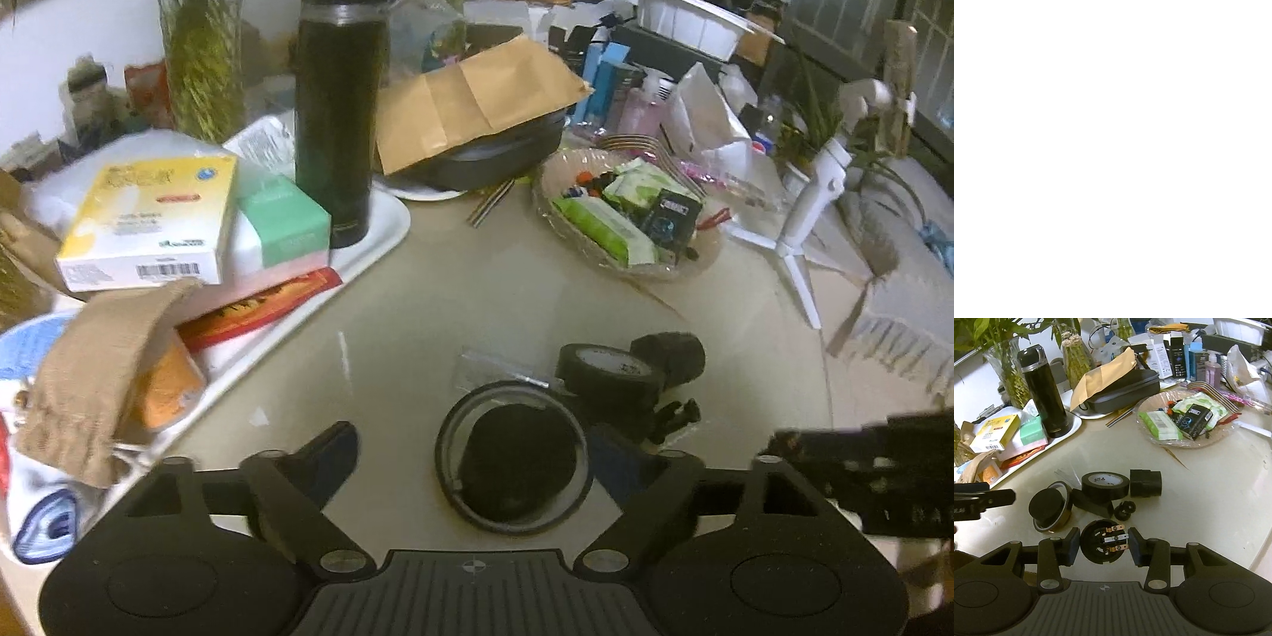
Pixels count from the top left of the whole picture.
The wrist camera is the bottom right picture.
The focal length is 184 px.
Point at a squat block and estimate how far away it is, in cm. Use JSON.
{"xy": [1146, 483], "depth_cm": 25.5}
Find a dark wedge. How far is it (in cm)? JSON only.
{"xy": [1093, 504], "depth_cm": 26.4}
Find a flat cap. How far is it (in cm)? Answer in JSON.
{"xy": [1046, 506], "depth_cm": 26.0}
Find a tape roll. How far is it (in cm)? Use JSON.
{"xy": [1105, 485], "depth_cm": 25.8}
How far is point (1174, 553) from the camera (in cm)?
8.6
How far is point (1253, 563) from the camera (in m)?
0.17
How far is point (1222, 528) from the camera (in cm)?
22.0
